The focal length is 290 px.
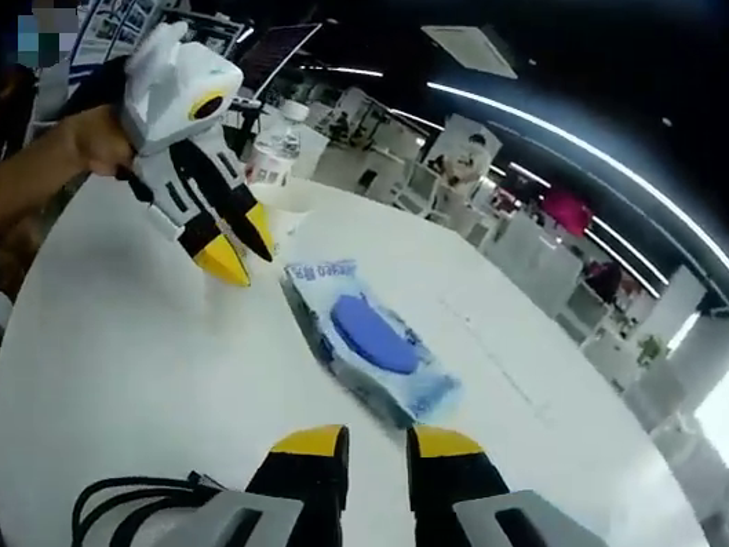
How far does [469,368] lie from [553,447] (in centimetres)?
17.2

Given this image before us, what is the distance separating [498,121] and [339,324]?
5.296 meters

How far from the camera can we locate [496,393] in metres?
0.332

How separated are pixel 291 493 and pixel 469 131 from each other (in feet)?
17.736

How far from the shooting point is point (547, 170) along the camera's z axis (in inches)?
159.39

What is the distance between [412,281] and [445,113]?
201.38 inches

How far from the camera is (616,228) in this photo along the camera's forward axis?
3640 mm

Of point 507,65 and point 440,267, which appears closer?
point 440,267

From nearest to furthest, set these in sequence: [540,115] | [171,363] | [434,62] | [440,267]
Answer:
[171,363] < [440,267] < [540,115] < [434,62]

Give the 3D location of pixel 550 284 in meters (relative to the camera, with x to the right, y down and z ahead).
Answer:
(0.948, 0.040, 1.282)

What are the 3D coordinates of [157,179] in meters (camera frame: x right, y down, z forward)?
(-0.141, -0.067, 0.156)

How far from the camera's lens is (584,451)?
0.984ft

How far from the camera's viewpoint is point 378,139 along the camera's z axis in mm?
4968

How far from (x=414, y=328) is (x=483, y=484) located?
0.312 meters

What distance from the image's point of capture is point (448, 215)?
2.979m

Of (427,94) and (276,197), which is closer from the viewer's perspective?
(276,197)

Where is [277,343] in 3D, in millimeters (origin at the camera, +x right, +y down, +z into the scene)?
(-75, 60, 241)

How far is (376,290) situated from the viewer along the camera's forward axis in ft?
1.342

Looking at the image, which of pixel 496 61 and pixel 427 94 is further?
pixel 427 94

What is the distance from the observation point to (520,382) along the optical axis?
1.260 feet

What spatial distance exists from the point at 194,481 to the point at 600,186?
5.609 m

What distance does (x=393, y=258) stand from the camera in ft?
1.796

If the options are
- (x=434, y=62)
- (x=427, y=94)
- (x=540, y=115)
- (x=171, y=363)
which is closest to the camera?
(x=171, y=363)
